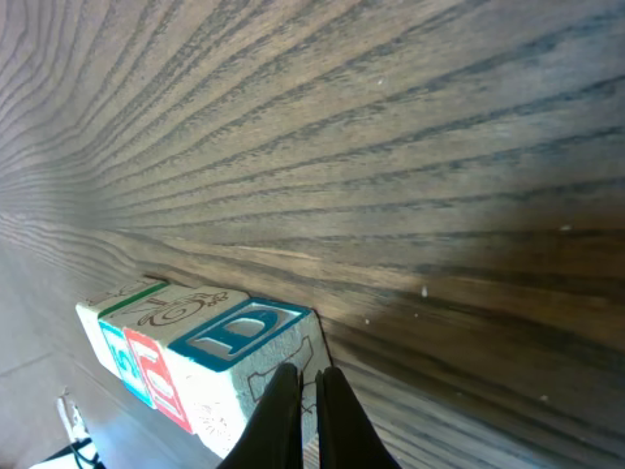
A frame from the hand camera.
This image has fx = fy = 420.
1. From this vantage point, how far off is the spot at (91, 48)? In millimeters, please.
148 mm
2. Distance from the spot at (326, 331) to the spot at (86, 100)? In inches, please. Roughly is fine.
5 in
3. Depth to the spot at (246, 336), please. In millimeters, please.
106 mm
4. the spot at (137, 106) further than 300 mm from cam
no
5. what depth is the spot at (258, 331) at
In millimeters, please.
107 mm
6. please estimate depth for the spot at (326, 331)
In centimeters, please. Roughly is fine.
11 cm
